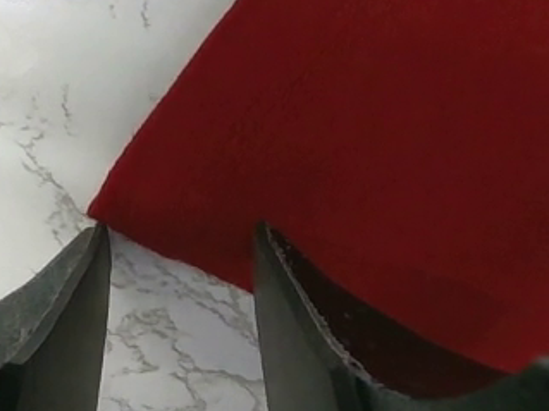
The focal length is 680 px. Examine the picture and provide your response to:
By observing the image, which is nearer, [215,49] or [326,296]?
[326,296]

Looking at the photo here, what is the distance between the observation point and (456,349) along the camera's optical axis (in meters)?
0.17

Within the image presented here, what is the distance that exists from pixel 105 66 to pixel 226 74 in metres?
0.02

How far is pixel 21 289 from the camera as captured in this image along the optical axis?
10.6 cm

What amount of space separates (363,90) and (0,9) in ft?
0.24

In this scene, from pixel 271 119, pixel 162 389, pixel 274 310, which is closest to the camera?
pixel 274 310

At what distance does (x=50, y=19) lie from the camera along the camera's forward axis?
0.12m

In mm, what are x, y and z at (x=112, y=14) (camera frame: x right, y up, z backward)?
(-31, 37, -126)

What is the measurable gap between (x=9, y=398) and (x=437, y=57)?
0.341 feet

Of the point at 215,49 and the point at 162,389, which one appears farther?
the point at 162,389

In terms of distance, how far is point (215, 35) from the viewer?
0.430 ft

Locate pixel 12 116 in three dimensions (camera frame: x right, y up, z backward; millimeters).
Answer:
(-54, 18, -132)

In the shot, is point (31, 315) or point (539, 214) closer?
point (31, 315)

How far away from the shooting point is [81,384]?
108 millimetres

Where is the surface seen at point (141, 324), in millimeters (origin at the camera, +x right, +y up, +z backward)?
(-32, -28, -162)

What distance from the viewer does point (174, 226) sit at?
0.486 feet

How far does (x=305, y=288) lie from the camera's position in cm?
11.0

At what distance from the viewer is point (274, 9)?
5.11 inches

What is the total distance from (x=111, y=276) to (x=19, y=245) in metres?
0.02

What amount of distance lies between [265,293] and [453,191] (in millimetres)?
49

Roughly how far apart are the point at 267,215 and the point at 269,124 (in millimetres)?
21

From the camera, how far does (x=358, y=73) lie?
0.14 metres

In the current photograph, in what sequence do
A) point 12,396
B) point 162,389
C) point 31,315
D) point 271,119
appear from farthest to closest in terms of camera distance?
point 162,389
point 271,119
point 31,315
point 12,396
